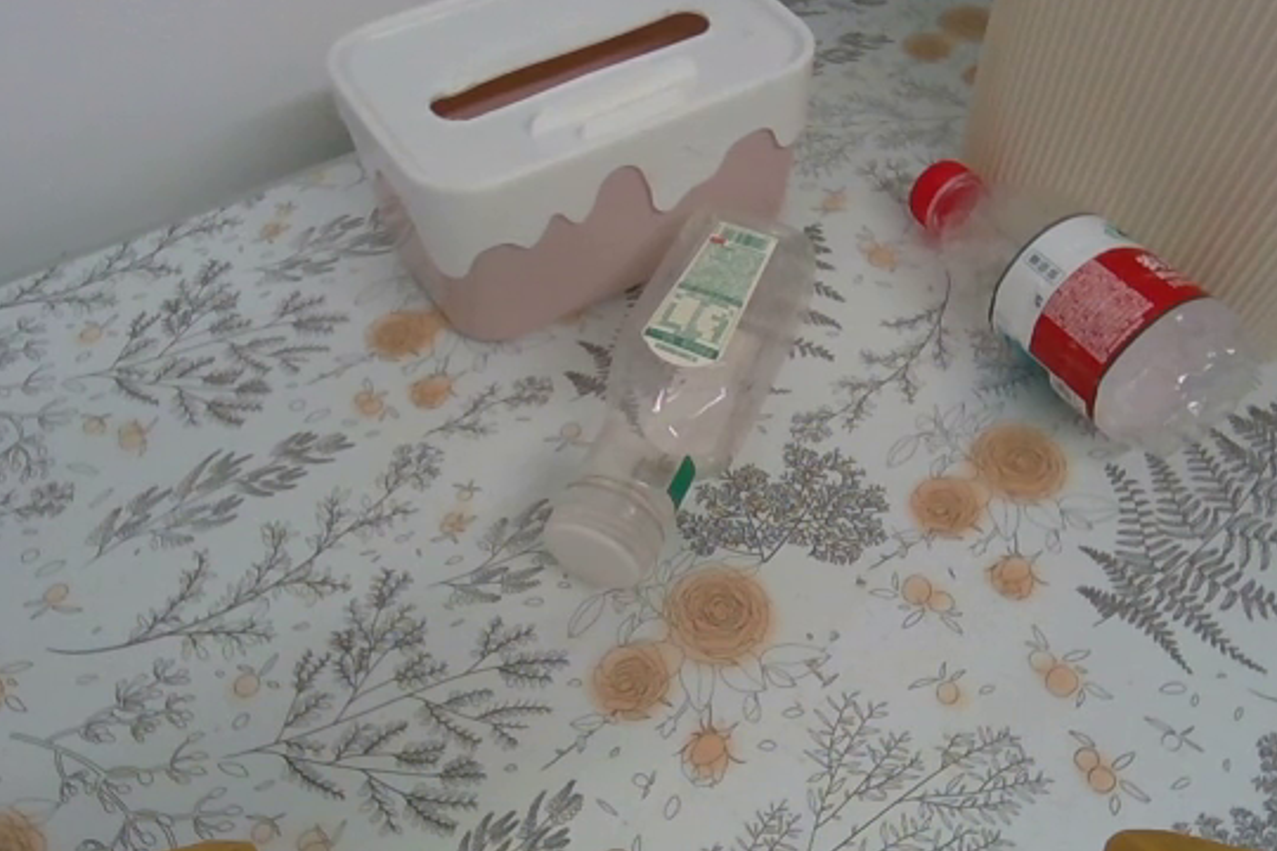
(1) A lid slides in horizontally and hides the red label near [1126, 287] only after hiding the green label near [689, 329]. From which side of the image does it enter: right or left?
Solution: left
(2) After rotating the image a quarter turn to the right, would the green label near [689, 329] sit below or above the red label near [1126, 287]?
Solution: above
